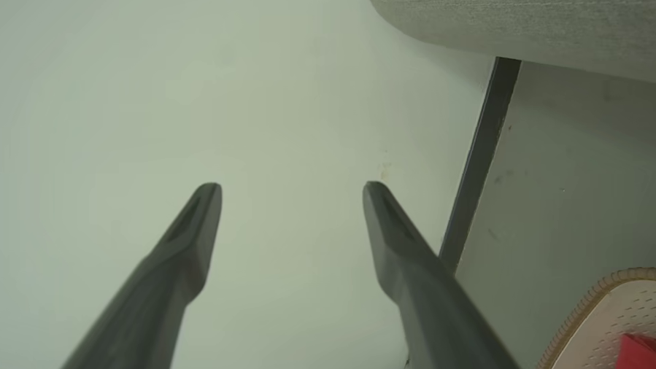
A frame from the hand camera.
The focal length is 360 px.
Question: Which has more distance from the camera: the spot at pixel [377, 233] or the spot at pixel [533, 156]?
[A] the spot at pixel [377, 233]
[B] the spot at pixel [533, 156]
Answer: B

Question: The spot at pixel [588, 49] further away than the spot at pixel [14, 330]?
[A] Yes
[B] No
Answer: B

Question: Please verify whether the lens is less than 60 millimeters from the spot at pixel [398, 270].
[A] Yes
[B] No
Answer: B

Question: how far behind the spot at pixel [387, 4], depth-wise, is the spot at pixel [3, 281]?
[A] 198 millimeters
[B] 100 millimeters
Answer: A

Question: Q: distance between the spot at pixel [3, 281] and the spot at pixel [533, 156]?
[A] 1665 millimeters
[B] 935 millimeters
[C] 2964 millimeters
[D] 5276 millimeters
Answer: B

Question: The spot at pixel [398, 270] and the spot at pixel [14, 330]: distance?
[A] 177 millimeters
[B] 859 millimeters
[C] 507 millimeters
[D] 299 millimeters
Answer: B

